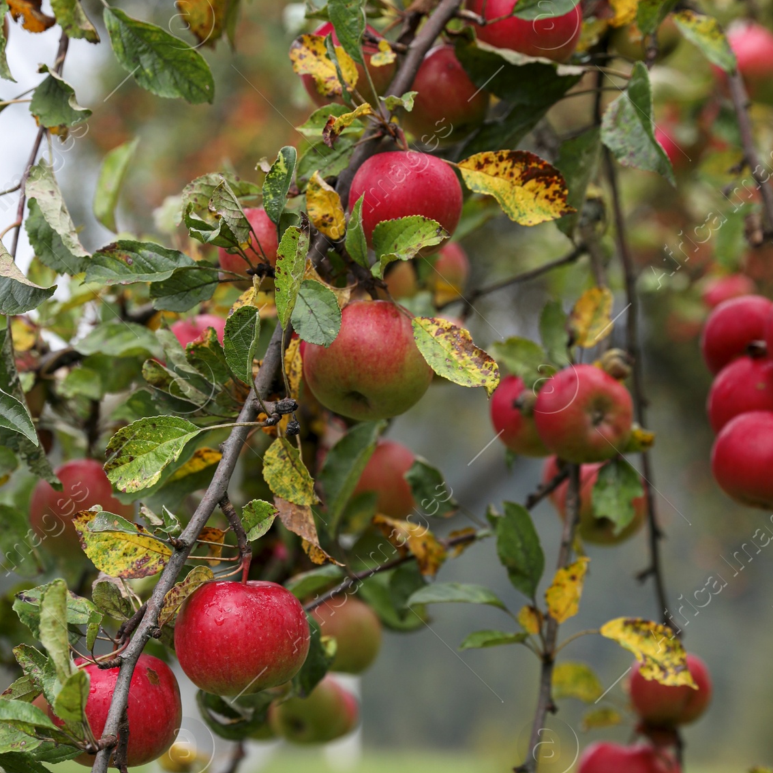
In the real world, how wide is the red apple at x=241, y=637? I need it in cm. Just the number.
6.5

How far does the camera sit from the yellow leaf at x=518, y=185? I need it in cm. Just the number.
101.5

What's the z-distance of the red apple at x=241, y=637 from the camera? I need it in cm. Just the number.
92.4

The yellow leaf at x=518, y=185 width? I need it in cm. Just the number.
3.6

